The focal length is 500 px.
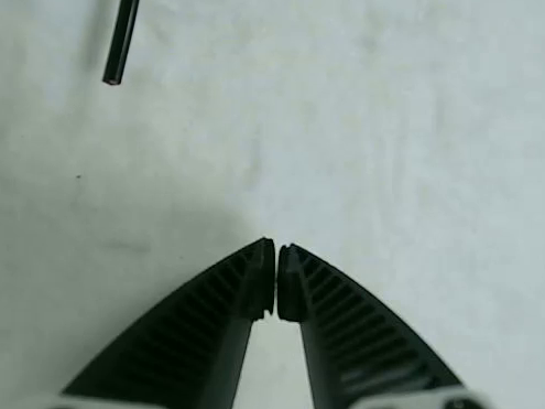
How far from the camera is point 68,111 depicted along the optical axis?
138mm

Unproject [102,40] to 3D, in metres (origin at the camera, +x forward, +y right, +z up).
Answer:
(0.140, -0.047, 0.046)

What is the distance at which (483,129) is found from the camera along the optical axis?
0.547 feet

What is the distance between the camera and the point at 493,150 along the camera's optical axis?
0.549ft

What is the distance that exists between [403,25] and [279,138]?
0.057m

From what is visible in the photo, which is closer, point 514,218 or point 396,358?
point 396,358

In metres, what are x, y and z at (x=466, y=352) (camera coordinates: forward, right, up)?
(0.162, 0.063, -0.048)

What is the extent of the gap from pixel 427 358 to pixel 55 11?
0.420ft

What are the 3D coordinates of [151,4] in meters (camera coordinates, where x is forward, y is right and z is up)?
(0.144, -0.035, 0.057)

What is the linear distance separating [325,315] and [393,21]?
4.08 inches

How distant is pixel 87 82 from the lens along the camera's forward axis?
139mm

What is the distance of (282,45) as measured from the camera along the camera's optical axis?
15.2 centimetres

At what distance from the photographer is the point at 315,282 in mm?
113

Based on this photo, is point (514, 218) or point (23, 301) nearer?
point (23, 301)

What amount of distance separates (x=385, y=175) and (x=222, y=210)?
5.3cm

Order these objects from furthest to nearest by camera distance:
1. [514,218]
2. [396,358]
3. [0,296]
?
[514,218] > [0,296] > [396,358]

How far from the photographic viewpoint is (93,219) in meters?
0.139

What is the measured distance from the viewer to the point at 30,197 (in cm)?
13.6

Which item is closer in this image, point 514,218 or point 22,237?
point 22,237

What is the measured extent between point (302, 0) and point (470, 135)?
71 mm

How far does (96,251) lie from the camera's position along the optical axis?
139mm

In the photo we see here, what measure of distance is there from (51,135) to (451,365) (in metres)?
0.139

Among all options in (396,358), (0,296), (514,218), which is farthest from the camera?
(514,218)
